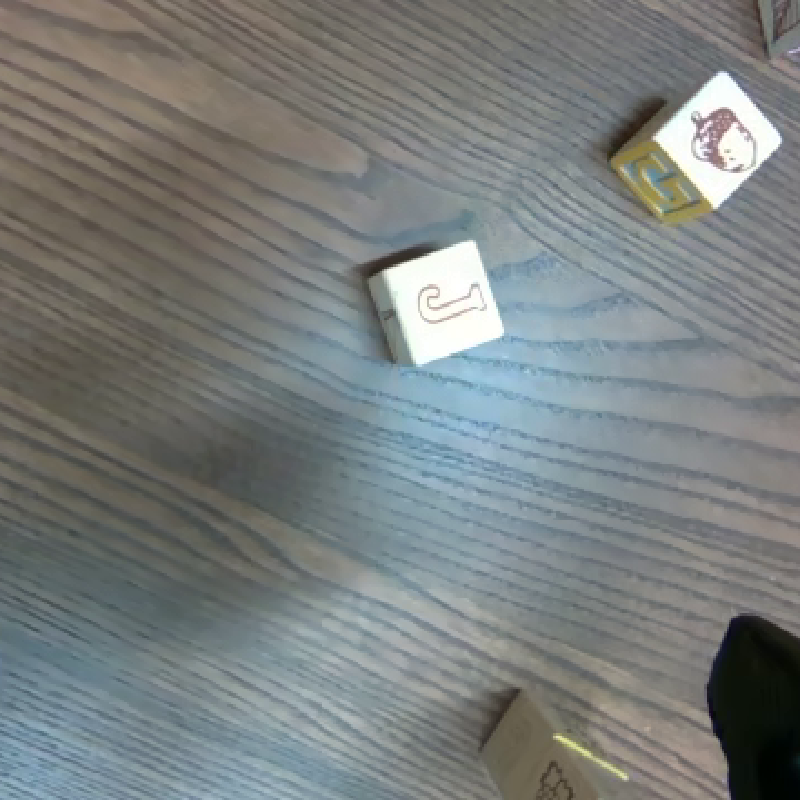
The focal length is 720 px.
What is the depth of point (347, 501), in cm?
24.4
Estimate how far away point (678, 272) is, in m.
0.251
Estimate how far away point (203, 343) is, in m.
0.237
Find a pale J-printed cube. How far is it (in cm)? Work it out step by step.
Location: (434, 305)
Edge pixels: (418, 257), (453, 353)
Size in the image = sqrt((453 - 418)^2 + (353 - 257)^2) = 102 px
Physical size ≈ 3.0 cm
Distance = focal length * physical size / size in the image = 720 * 3.0 / 102 = 21.2 cm
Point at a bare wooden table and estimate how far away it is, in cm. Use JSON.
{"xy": [58, 334], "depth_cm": 23.2}
